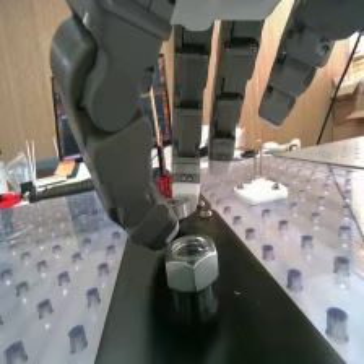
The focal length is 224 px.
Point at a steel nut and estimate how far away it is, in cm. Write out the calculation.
Location: (192, 269)
Opposite edges: (166, 266), (217, 261)
Size in the image = sqrt((217 - 166)^2 + (266 - 261)^2) = 51 px
Physical size: about 1.8 cm
Depth = focal length * physical size / size in the image = 224 * 1.8 / 51 = 7.9 cm
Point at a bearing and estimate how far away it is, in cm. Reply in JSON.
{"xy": [184, 207], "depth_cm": 14.5}
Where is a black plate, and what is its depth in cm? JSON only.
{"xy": [252, 312], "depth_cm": 7.8}
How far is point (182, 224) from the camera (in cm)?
16.0
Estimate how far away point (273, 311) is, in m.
0.077
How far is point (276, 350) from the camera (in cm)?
6.4
